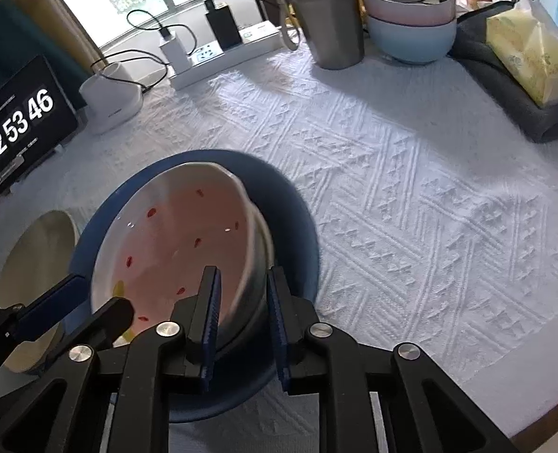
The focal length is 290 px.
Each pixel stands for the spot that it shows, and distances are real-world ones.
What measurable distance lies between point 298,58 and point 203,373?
0.394 m

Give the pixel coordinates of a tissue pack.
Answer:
(539,55)

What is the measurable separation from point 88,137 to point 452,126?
515 mm

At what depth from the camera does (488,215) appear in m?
0.187

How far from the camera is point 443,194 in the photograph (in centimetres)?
20.9

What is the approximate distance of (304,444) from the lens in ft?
0.497

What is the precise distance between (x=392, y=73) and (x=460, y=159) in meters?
0.142

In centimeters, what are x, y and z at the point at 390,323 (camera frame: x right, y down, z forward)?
(7.6, 6.6, 17.8)

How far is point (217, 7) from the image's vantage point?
1.056 feet

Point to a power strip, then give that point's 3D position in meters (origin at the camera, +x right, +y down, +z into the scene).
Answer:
(223, 55), at (-0.076, -0.250, 0.367)

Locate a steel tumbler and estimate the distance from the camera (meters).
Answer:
[317,8], 0.248 meters

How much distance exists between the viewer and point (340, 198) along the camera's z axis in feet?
0.769

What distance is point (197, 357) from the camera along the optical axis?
74mm

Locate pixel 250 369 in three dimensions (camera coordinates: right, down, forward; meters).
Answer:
(-0.010, 0.061, 0.113)

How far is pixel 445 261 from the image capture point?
185 millimetres

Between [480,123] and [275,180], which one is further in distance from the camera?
[480,123]

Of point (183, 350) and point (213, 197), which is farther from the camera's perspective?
point (213, 197)

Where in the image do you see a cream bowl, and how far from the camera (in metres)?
[258, 258], 0.124 metres

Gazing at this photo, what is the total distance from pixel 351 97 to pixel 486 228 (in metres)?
0.195

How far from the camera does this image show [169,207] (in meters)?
0.176
